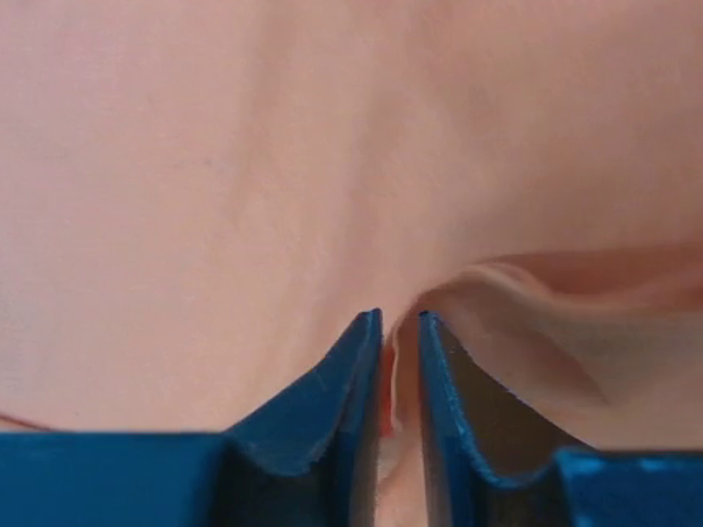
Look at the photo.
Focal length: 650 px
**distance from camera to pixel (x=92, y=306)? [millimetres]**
253 mm.

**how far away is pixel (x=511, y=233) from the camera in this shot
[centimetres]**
15.4 cm.

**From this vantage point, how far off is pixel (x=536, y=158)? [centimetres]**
14.7 cm.

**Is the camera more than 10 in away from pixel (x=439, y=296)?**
No.

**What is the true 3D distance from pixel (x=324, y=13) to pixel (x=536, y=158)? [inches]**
2.6 in.

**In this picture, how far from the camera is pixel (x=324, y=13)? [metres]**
0.163 m.

